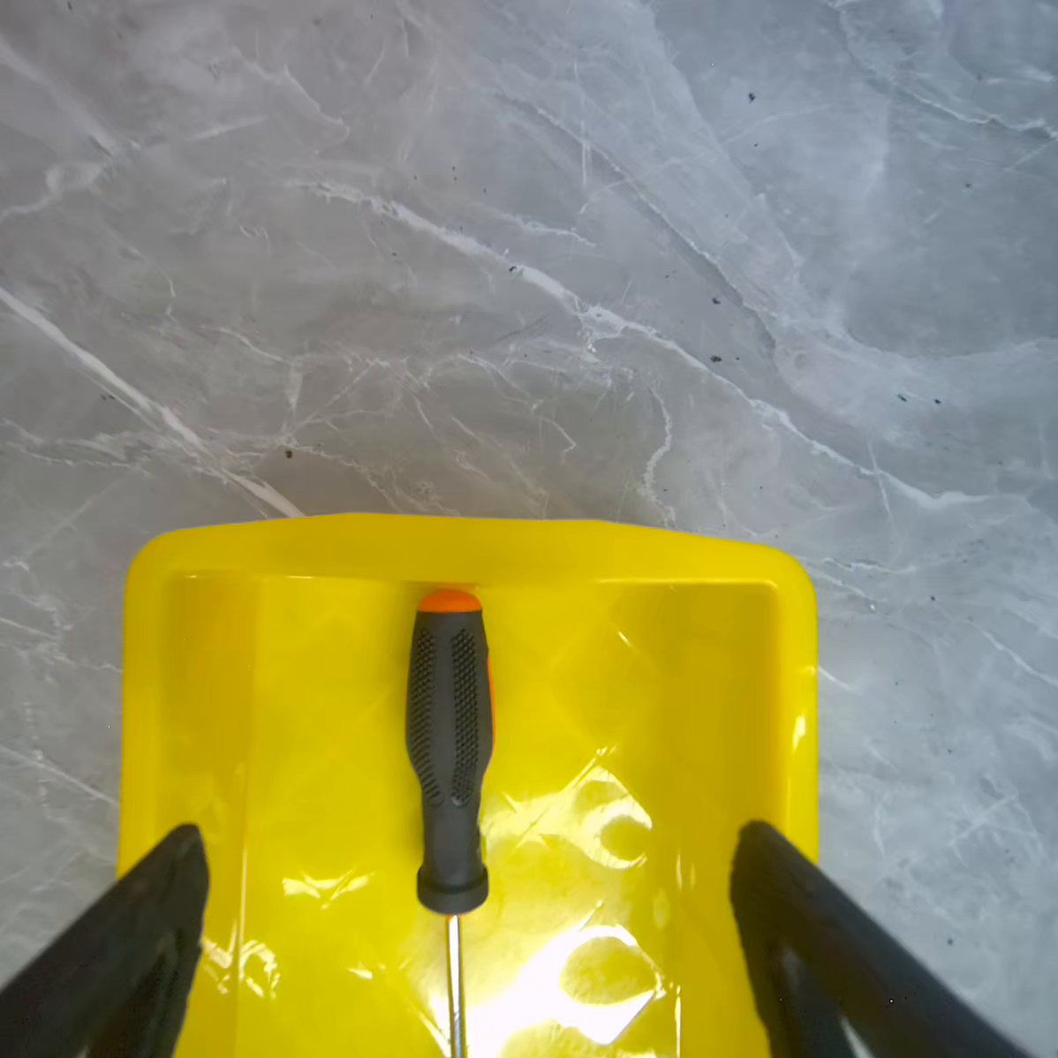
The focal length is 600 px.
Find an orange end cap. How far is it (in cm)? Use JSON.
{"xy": [450, 601], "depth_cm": 19.8}
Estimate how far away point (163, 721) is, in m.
0.15
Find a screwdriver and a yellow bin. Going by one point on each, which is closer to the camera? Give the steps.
Screwdriver: pixel (450, 712), depth ~ 19.2 cm
Yellow bin: pixel (650, 631), depth ~ 22.3 cm
Comparison: 19.2 < 22.3
Closer: screwdriver
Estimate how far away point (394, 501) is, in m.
0.23
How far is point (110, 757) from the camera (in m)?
0.22
